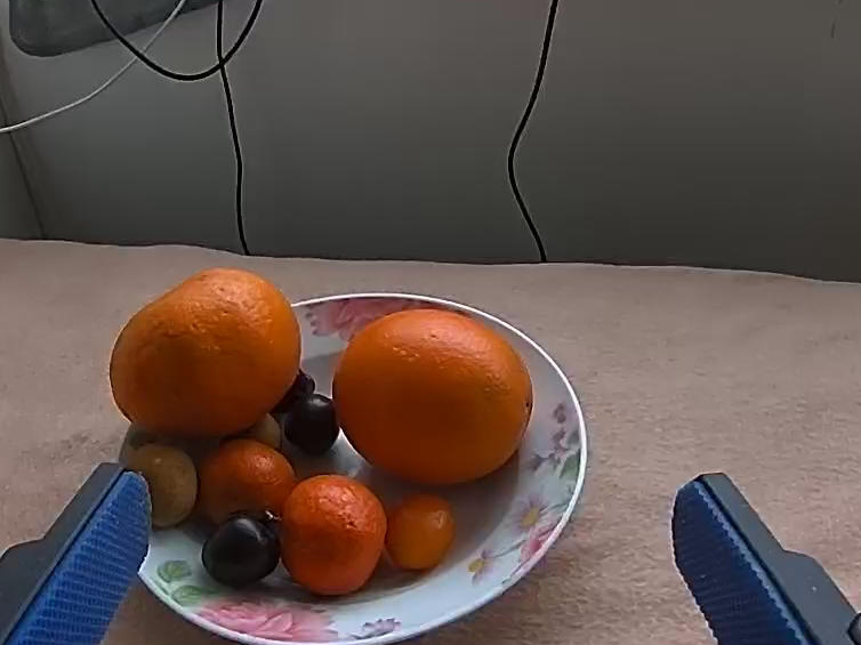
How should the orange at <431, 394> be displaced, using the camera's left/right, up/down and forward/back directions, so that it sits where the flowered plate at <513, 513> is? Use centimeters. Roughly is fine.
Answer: right: 3 centimeters / down: 4 centimeters / back: 0 centimeters
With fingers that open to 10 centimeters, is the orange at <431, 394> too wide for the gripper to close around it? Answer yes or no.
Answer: no
